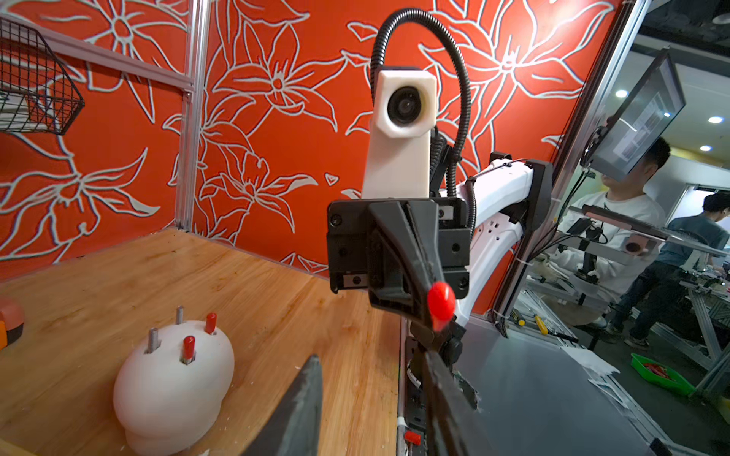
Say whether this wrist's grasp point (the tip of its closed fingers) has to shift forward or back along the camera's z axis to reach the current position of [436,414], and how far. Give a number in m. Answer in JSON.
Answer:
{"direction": "back", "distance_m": 0.020}

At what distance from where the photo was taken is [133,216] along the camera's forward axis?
69.2cm

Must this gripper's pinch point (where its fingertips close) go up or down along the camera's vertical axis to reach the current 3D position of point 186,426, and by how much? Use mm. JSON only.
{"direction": "down", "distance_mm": 163}

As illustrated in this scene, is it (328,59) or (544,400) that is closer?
(544,400)

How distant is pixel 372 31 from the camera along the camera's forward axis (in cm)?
66.3

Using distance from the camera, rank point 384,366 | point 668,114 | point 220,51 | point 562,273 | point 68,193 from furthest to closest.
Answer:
point 562,273 → point 220,51 → point 668,114 → point 68,193 → point 384,366

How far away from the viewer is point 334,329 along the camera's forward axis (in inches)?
22.07

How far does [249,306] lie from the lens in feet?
1.822

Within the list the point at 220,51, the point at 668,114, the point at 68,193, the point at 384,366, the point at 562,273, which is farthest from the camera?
the point at 562,273

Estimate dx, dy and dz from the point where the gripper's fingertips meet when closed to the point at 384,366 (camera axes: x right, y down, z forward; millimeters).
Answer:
(30, 218, 409)

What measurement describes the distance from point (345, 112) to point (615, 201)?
1.428 meters

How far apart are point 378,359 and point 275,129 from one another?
64.1cm

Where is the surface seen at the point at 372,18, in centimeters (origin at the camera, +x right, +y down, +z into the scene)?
(0.6, -48.5, 65.6)

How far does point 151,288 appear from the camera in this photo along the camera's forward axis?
0.525 m

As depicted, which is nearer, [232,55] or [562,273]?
[232,55]

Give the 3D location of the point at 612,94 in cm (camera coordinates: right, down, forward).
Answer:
(56.6, -27.5, 59.5)

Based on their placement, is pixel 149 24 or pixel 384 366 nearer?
pixel 384 366

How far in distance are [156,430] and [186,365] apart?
0.208 feet

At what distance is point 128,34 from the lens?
57.4 cm

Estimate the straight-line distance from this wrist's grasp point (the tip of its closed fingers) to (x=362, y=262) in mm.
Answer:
82

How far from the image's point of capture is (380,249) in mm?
154

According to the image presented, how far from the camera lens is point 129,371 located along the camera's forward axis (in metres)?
0.277

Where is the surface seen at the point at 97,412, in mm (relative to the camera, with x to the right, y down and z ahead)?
(-336, 222, 315)

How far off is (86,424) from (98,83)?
1.992 feet

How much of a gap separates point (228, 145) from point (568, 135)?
94.6 centimetres

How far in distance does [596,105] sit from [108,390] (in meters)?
1.033

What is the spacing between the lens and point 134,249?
0.623m
